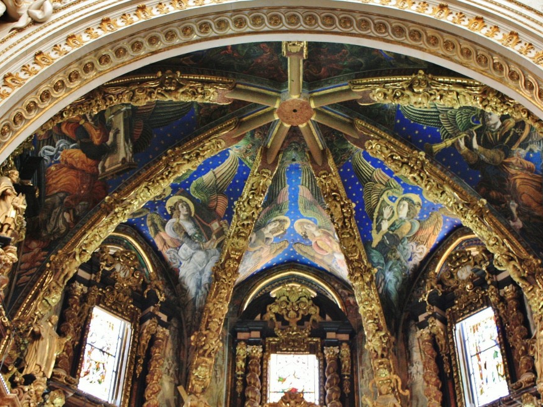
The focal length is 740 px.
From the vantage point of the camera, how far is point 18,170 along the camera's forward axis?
34.8 feet

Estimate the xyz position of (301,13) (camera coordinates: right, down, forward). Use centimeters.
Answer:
(40, -259, 1009)

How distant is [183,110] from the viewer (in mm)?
12886

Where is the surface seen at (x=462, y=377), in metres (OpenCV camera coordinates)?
(3.34, 3.05, 12.93)

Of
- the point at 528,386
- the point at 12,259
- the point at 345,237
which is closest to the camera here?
the point at 12,259

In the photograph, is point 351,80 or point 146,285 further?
point 146,285

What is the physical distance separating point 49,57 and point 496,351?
8.68 meters

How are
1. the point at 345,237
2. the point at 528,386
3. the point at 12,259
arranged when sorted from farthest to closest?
the point at 345,237, the point at 528,386, the point at 12,259

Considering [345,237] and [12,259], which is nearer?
[12,259]

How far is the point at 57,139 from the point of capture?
11.7 metres

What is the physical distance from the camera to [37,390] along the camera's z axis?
10.6 metres

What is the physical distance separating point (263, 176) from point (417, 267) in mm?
3643

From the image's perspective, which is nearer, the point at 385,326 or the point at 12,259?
the point at 12,259

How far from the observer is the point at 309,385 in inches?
564

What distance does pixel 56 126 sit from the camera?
11.5m

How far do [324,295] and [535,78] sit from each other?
7.95 m

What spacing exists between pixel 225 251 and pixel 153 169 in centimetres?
214

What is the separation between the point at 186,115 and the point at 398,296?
219 inches

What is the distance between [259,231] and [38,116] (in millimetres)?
6812

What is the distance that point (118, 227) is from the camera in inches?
552

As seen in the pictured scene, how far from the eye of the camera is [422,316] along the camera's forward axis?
14119mm

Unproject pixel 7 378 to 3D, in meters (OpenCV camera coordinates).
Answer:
(-3.71, 2.46, 10.41)

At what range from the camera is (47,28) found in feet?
29.4
